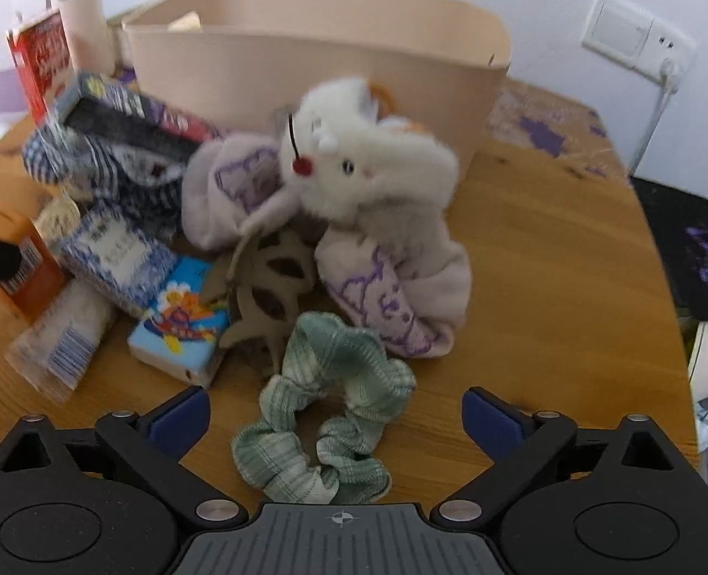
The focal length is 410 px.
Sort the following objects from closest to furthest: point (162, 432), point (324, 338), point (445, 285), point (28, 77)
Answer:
1. point (162, 432)
2. point (324, 338)
3. point (445, 285)
4. point (28, 77)

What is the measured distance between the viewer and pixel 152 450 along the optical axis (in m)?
0.070

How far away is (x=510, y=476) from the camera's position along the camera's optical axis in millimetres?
66

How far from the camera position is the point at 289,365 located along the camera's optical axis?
17.9 cm

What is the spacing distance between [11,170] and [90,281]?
0.238 m

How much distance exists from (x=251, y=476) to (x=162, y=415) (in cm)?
8.0

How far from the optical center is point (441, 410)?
0.203m

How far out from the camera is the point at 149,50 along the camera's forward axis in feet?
0.665

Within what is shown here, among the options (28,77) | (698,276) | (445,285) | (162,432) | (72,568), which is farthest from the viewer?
(698,276)

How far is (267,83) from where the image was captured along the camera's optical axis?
21.5cm

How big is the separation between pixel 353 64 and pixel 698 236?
0.541 m

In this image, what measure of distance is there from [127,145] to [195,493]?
19.2 cm

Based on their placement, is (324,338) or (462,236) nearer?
(324,338)

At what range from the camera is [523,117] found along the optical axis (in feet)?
1.343

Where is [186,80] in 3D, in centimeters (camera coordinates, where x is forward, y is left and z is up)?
(21.8, 10.3, 12.9)

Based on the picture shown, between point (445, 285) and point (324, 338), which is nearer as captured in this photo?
point (324, 338)

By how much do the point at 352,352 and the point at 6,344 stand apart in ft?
0.722

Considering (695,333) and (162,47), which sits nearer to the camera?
(162,47)

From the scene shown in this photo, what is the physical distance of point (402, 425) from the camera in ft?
0.647

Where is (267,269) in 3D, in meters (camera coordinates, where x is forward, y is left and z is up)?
(0.202, 0.043, 0.009)

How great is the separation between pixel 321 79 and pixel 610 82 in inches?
18.60

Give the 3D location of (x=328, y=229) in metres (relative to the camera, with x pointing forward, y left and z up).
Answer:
(0.207, 0.013, 0.029)

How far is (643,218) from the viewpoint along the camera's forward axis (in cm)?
32.8
